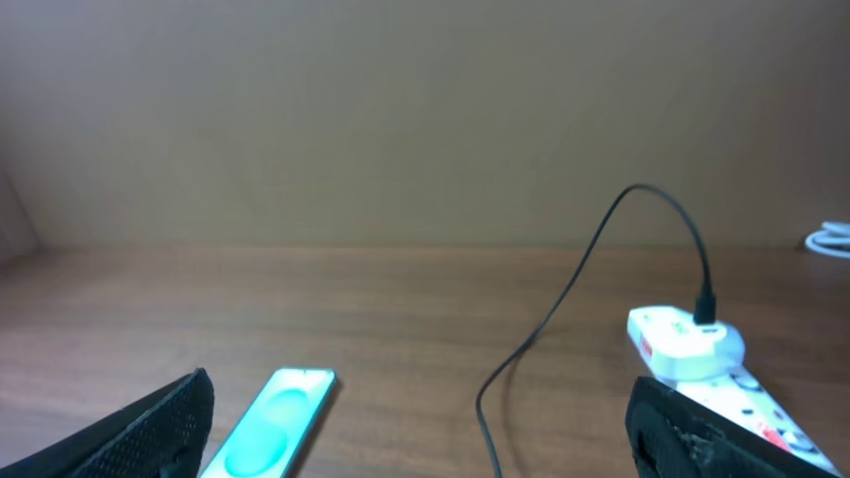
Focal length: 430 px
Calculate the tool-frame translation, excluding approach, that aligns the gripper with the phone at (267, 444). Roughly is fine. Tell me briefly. The gripper should go 126 millimetres left and 228 millimetres down.
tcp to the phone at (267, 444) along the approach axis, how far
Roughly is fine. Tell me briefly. 176 millimetres in the pointing direction.
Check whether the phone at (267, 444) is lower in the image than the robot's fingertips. Yes.
